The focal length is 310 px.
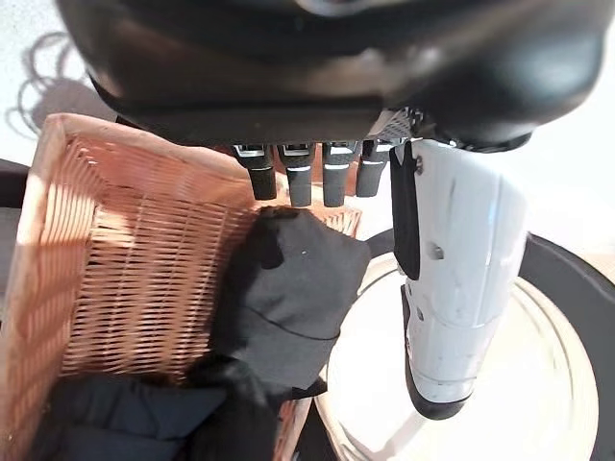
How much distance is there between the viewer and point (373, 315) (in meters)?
0.396

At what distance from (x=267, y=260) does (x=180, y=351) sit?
0.390ft

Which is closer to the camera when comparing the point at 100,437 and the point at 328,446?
the point at 100,437

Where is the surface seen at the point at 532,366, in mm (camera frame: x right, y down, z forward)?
(180, 117, 257)

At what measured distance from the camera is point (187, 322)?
269 mm

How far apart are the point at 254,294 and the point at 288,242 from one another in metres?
0.048

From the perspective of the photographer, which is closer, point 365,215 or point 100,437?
point 100,437

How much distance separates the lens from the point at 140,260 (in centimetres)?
23.3

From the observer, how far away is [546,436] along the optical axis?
23.2 cm

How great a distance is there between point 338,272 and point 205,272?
0.114m

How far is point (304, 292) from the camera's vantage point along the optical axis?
0.777 ft

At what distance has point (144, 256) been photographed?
234 mm

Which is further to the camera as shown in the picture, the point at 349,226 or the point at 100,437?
the point at 349,226

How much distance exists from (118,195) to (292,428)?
25.7 centimetres

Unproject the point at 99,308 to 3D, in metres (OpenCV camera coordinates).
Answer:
(-0.157, 0.061, 0.227)

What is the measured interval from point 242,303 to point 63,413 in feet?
0.438

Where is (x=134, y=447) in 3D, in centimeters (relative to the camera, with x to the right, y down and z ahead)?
(-12.3, 15.0, 21.0)

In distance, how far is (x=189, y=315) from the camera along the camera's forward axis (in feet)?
0.883

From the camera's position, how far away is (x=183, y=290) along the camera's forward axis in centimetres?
25.9

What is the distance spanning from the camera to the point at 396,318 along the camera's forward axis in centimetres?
39.7

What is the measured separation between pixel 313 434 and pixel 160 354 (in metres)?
0.167
